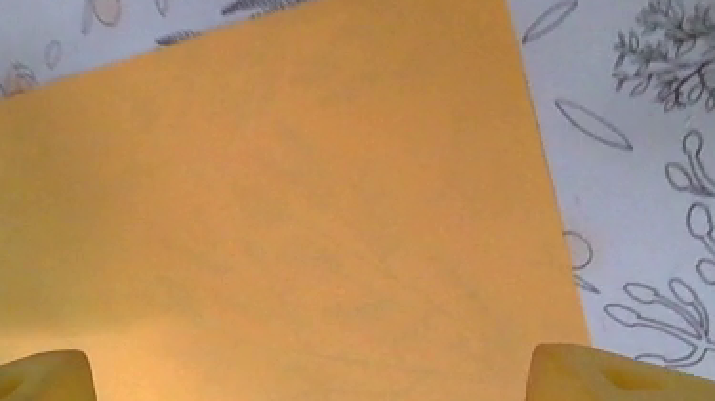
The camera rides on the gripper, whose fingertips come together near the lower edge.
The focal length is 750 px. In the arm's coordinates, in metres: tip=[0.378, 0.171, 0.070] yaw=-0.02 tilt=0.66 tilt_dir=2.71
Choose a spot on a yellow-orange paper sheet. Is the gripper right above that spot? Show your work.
Yellow-orange paper sheet: at (286, 220)
Spot straight below the gripper: (484, 243)
Offset right in the picture ≈ -0.045 m
Offset up in the picture ≈ -0.004 m
Picture right, in the arm's axes = (cos(yaw), sin(yaw)) = (cos(-0.02), sin(-0.02)) = (1.000, -0.020)
Picture up, in the arm's axes = (-sin(yaw), cos(yaw)) = (0.020, 1.000)
Move = offset right × picture right + offset up × picture up = -0.045 × (1.000, -0.020) + (-0.004) × (0.020, 1.000) = (-0.045, -0.003) m
Target = tip + move = (0.378, 0.171) + (-0.045, -0.003) = (0.333, 0.168) m
Distance to move = √((-0.045)² + (-0.003)²) = 0.045 m
Lined up (within 0.02 m)? 0.045 ≥ 0.02, so no
